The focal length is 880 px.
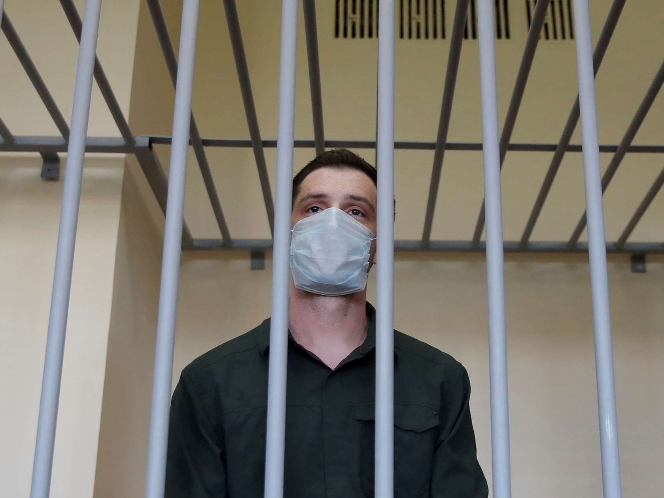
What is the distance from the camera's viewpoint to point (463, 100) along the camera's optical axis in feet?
11.0

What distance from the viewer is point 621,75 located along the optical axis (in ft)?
11.3

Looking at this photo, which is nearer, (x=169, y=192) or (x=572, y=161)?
(x=169, y=192)

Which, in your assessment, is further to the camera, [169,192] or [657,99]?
[657,99]

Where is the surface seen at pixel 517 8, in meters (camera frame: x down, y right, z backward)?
(-0.97, 0.75, -3.60)

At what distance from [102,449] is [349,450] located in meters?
0.98

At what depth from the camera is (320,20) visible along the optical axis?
3552 millimetres

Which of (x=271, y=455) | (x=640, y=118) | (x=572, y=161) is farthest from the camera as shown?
(x=572, y=161)

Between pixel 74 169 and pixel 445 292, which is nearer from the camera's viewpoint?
pixel 74 169

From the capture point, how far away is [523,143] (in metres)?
2.40

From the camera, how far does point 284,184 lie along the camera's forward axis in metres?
1.13

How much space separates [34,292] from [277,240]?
4.85 feet

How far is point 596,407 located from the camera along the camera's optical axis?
9.93 ft

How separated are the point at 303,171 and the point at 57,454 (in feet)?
3.34

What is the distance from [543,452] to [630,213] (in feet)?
3.06

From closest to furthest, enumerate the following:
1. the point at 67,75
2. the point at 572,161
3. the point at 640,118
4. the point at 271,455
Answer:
1. the point at 271,455
2. the point at 640,118
3. the point at 67,75
4. the point at 572,161

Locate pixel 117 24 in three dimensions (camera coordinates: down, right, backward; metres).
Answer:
(-0.67, -0.64, -2.65)

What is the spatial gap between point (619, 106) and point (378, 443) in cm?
267

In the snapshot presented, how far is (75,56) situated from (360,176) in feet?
4.38

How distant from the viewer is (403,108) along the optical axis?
339 centimetres

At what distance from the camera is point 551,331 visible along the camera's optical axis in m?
3.02

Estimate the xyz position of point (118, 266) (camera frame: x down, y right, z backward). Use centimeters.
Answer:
(5, -59, -241)

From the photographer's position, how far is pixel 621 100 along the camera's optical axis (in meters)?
3.38
